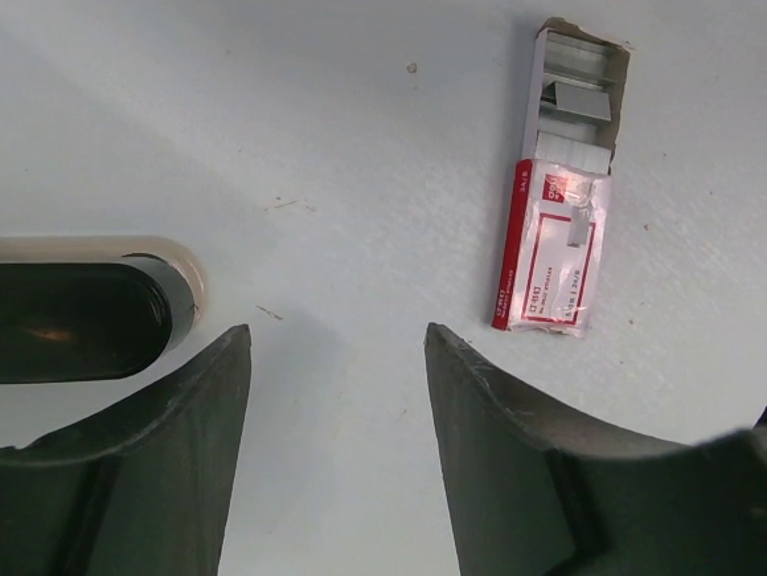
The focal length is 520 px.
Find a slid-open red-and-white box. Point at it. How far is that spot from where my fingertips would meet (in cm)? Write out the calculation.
Where the fingertips would meet: at (341, 324), depth ≈ 14.9 cm
Slid-open red-and-white box: at (562, 175), depth ≈ 20.5 cm
Ahead = object depth − fingertip depth = 20.5 − 14.9 = 5.6 cm
Right of the fingertips ≈ 8.7 cm
Down from the fingertips ≈ -5.2 cm
Distance = √(ahead² + right² + down²) = √(5.6² + 8.7² + (-5.2)²) = 11.6 cm
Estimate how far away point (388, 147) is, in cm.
19.4
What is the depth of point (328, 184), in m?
0.189
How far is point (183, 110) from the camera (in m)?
0.173
